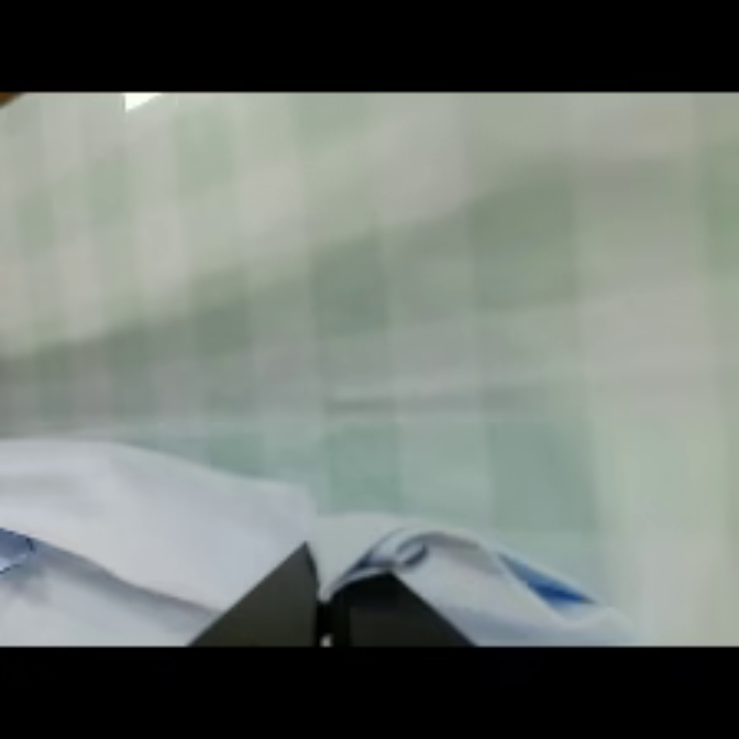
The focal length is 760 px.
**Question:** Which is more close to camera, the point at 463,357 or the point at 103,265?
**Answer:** point at 463,357

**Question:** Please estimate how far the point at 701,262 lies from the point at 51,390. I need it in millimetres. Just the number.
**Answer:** 369

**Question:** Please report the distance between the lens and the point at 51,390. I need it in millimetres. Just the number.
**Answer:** 465

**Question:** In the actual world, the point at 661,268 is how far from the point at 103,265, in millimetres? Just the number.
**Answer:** 294

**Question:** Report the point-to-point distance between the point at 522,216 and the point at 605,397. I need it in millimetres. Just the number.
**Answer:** 69

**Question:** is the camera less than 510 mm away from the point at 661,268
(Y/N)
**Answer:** Y.

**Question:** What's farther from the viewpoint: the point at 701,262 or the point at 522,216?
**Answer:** point at 522,216

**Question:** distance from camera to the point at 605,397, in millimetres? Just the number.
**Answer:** 249

